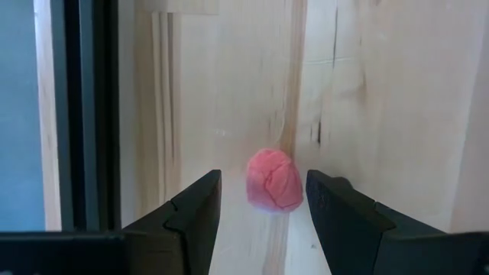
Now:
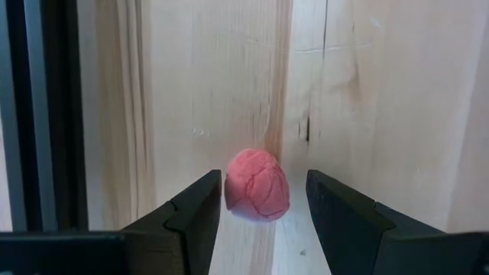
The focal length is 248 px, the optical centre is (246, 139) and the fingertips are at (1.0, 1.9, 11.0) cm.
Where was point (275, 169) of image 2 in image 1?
[290, 166]
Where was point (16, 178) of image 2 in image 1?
[65, 174]
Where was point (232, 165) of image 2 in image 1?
[252, 162]
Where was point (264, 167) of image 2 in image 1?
[281, 165]
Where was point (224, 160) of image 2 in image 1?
[243, 158]
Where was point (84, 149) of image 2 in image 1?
[120, 147]
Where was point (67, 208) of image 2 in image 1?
[105, 200]
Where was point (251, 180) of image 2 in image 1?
[270, 176]
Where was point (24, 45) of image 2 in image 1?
[77, 59]
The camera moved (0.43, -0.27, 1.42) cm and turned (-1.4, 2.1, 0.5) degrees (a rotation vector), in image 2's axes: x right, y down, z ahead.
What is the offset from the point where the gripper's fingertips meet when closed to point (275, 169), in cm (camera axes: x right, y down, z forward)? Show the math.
Same point in image 1: (290, 166)
Lens distortion: small, but there's too little parallax to triangulate reliably
Depth by eye ≈ 9.7 cm
Right of the camera = (x - centre x) × depth / focal length = (275 - 246) × 9.7 / 248 = 1.1 cm
Down from the camera = (y - centre y) × depth / focal length = (169 - 139) × 9.7 / 248 = 1.2 cm
Offset = (right, down, depth) - fingertips = (1.1, 1.2, 9.7) - (1.0, 1.9, 11.0) = (0.1, -0.7, -1.3) cm
Is that point where the fingertips would close? maybe
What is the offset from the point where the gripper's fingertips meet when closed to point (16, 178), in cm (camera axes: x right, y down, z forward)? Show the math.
Same point in image 1: (65, 174)
Lens distortion: small
Without the rotation = (65, 174) rotated by (1.4, -2.1, -0.5) degrees = (52, 170)
Shift in x = 52 - 16 = 36 px
Pixels from centre = 52 - 246 = -194 px
Depth = (focal length × move right - pixels from centre × move ahead) / shift = (248 × 0.43 - (-194) × 1.42) / 36 = (106.64 - (-275.48)) / 36 = 382.12 / 36 = 10.6 cm
Right of the camera ≈ -10.0 cm
Down from the camera ≈ 1.7 cm
Offset = (right, down, depth) - fingertips = (-10.0, 1.7, 10.6) - (1.0, 1.9, 11.0) = (-11.0, -0.2, -0.4) cm
Is that point where the fingertips would close? no
